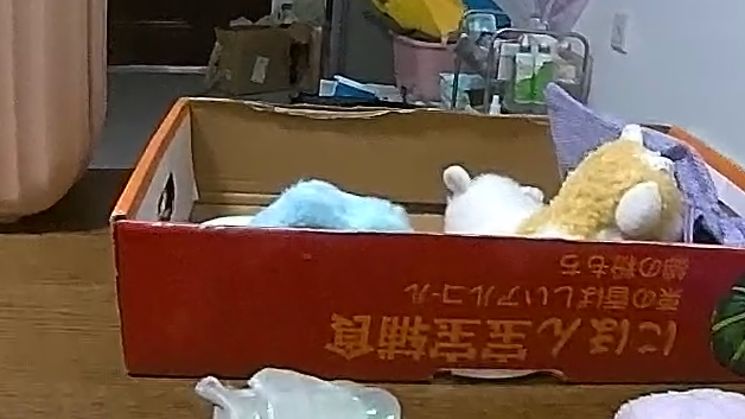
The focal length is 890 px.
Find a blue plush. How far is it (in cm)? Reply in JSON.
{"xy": [312, 203], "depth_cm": 34.3}
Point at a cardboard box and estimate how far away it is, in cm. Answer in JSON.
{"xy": [207, 299], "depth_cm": 34.9}
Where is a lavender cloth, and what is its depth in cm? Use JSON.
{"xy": [583, 128], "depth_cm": 43.4}
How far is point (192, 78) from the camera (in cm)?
438.6
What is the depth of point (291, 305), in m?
0.353
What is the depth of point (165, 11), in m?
4.529
